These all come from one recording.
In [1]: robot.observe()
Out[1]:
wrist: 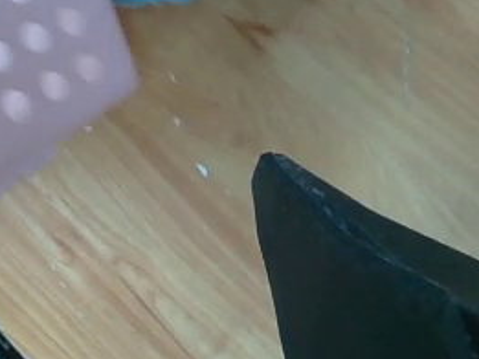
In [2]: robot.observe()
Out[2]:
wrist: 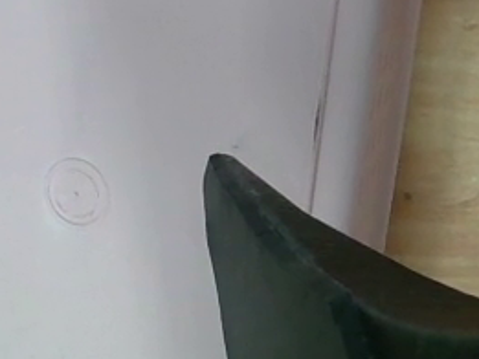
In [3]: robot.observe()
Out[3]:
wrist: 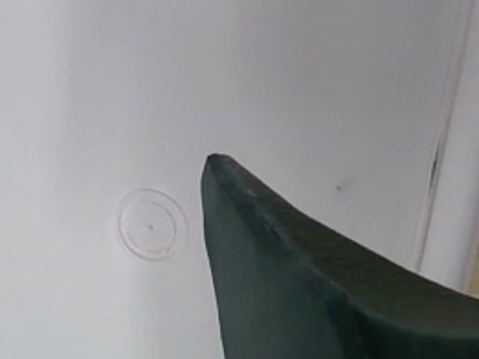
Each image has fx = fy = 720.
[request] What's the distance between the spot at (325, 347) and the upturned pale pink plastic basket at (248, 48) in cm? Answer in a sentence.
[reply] The upturned pale pink plastic basket at (248, 48) lies at a distance from the spot at (325, 347) of about 15 cm.
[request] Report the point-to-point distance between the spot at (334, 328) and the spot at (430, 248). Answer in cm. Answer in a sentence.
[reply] The vector from the spot at (334, 328) to the spot at (430, 248) has a length of 15 cm.
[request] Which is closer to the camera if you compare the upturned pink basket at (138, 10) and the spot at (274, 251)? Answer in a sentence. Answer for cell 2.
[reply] Comparing the upturned pink basket at (138, 10) with the spot at (274, 251), the nearer to the camera is the spot at (274, 251).
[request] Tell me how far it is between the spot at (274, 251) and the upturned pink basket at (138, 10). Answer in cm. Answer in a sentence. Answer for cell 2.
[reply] A string stretched from the spot at (274, 251) to the upturned pink basket at (138, 10) would measure 15 cm.
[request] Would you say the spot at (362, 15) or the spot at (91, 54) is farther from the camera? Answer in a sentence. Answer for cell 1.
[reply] Between the spot at (362, 15) and the spot at (91, 54), the one lying at greater depth is the spot at (362, 15).
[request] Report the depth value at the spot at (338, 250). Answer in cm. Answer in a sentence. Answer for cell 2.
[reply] The distance between the camera and the spot at (338, 250) comes out to 10 cm.
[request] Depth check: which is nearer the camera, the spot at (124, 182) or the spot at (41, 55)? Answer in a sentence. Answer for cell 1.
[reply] Depth-wise, of the spot at (124, 182) and the spot at (41, 55), the nearer is the spot at (41, 55).
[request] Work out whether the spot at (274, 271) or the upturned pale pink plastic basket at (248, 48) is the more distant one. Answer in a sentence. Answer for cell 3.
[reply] Given the spot at (274, 271) and the upturned pale pink plastic basket at (248, 48), the farther one from the lens is the upturned pale pink plastic basket at (248, 48).
